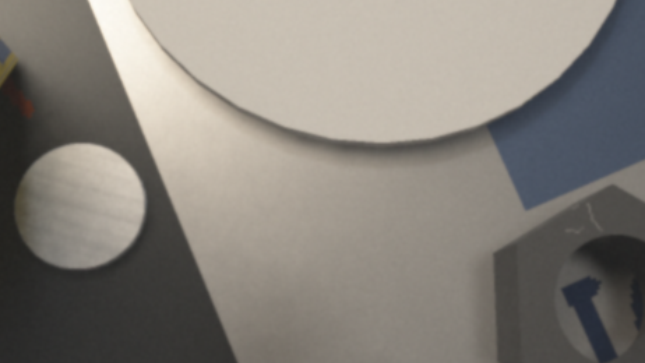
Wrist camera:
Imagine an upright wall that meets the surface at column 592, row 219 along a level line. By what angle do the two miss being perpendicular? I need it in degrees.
0°
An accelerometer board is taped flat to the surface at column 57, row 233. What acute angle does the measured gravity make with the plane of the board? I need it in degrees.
90°
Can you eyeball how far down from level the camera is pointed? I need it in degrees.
80°
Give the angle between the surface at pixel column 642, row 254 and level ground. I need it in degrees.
90°
